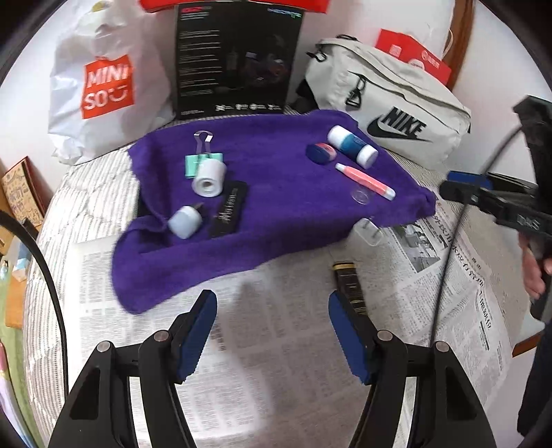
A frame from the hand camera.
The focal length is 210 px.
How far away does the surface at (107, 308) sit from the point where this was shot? 135 mm or so.
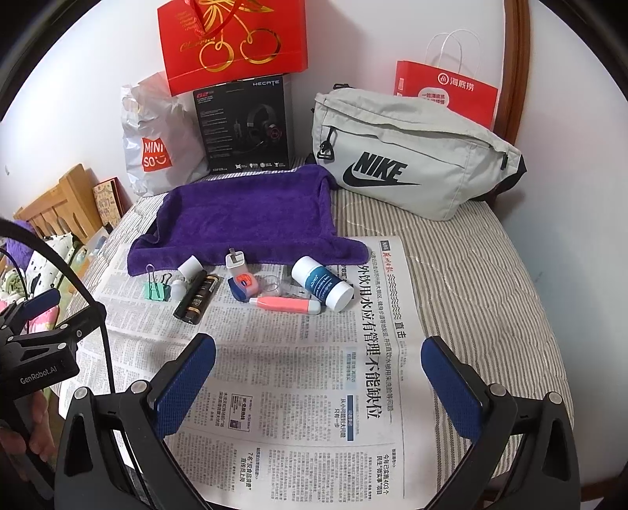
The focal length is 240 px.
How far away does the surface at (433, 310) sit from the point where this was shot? 285 mm or so.
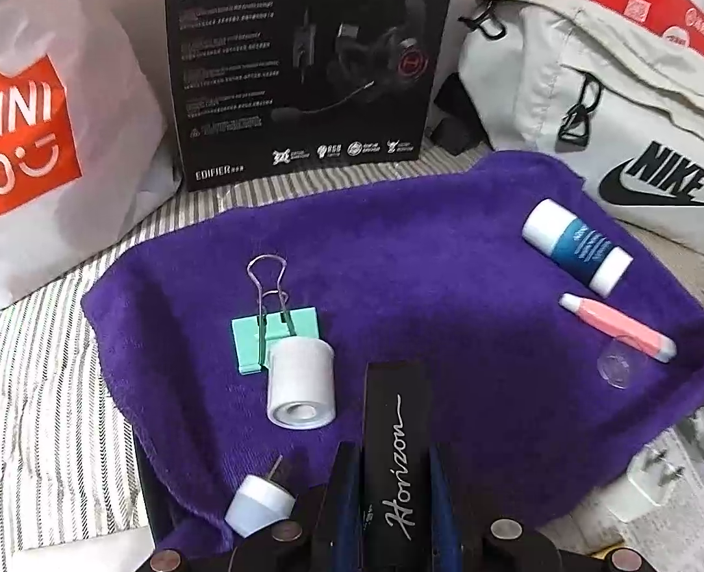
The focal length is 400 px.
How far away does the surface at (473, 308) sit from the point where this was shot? 224 mm or so.
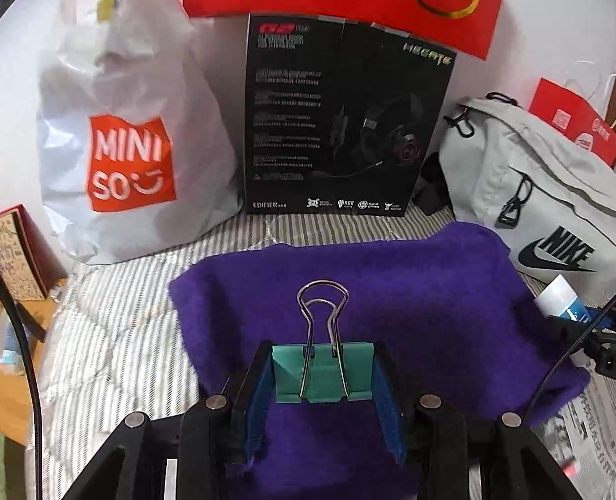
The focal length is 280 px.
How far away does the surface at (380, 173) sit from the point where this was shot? 316 mm or so.
